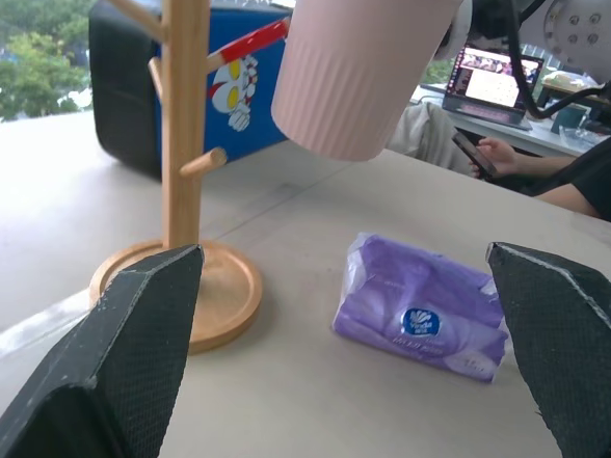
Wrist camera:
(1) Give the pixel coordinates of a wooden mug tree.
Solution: (186, 138)
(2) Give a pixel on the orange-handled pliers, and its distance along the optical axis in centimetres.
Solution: This photo doesn't show any orange-handled pliers.
